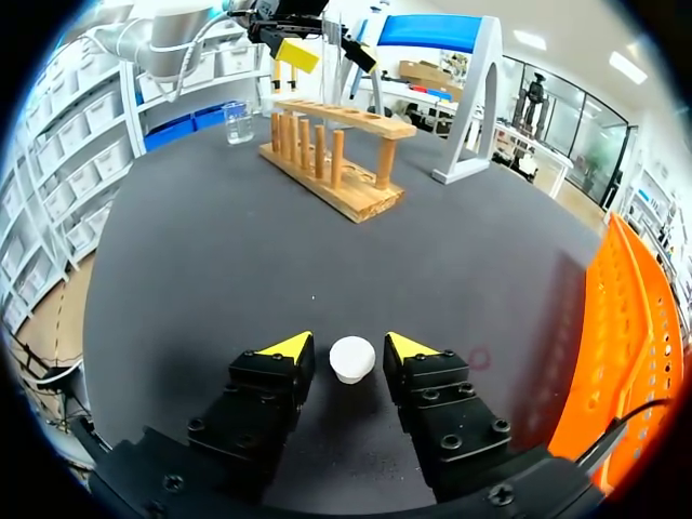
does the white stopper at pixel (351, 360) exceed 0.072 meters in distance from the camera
yes
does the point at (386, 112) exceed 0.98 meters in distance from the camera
yes
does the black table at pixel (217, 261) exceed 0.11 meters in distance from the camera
yes
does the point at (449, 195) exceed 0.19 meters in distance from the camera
yes
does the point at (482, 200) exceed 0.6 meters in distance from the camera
no
